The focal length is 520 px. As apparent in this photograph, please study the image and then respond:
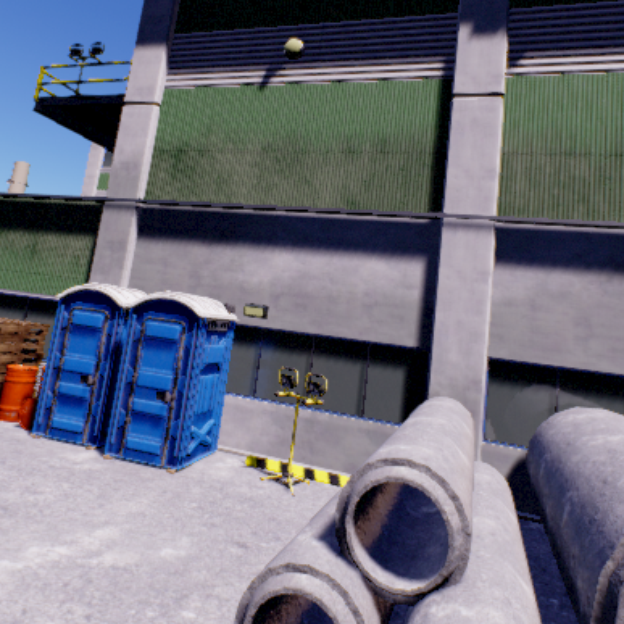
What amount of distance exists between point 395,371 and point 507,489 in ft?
9.89

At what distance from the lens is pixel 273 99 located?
1129 centimetres

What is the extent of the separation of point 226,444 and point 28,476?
12.9 ft

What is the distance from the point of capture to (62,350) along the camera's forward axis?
33.2 feet

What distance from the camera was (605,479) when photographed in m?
5.07

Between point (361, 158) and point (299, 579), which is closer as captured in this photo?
point (299, 579)

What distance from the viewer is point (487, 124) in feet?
31.7

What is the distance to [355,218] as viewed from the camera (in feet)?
34.7

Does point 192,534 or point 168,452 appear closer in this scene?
point 192,534

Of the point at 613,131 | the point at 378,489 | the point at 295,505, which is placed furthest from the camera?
the point at 613,131

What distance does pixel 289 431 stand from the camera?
10.7 meters

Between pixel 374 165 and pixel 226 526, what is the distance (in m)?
7.12

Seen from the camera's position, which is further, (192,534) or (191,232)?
(191,232)

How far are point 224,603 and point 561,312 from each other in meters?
7.15

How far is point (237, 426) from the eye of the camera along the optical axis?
11075mm

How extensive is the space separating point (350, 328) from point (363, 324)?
0.27 m

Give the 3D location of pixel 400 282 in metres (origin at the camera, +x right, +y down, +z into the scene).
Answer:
(1.74, -0.63, 10.22)

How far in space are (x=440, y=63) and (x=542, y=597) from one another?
9180 mm

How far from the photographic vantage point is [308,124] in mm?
10991

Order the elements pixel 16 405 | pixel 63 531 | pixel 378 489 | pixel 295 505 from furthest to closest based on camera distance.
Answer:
1. pixel 16 405
2. pixel 295 505
3. pixel 63 531
4. pixel 378 489

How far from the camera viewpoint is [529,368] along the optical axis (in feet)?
31.5

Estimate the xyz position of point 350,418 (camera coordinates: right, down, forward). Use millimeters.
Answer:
(737, 1974, 10384)

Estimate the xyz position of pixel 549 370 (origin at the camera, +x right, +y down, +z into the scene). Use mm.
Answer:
(4208, 965, 9493)
